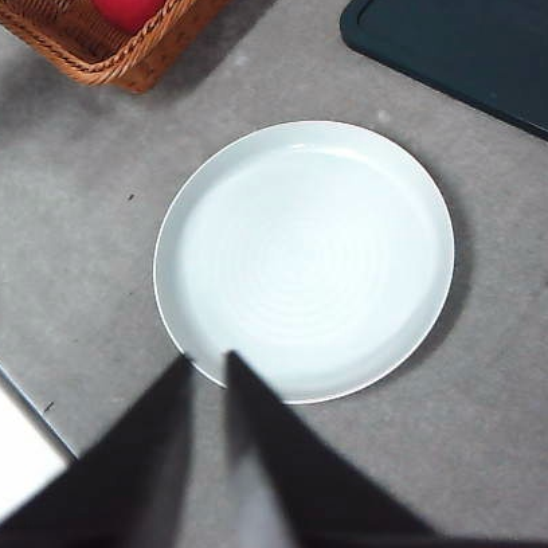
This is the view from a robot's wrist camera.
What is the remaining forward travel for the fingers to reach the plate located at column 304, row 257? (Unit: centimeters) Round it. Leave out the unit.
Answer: 25
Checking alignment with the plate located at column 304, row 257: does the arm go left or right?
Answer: right
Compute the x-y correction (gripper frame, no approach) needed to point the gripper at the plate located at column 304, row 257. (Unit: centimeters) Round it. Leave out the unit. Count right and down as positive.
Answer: [6, 8]
